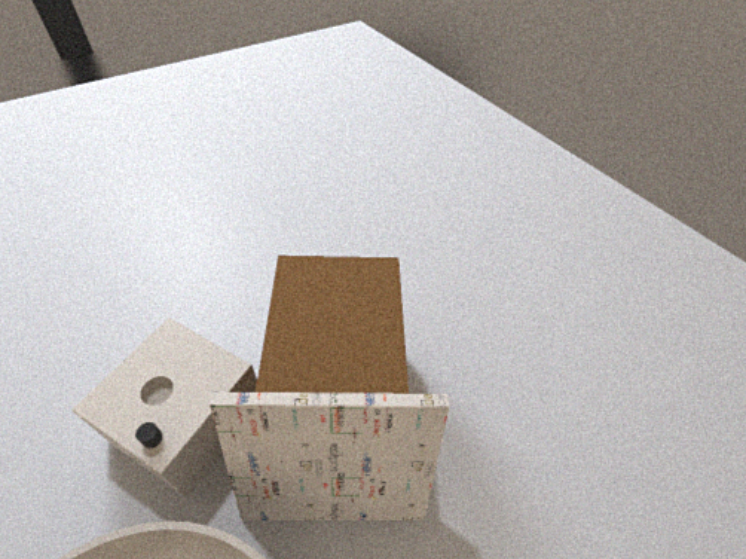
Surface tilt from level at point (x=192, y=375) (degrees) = 0
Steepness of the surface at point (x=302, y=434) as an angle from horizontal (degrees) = 75
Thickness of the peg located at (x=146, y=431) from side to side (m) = 0.01
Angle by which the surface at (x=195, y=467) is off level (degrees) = 90
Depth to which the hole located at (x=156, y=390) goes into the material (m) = 0.01
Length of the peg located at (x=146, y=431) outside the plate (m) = 0.01
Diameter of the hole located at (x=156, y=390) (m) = 0.02
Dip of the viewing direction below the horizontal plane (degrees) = 50
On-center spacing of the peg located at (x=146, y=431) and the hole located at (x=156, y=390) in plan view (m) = 0.03
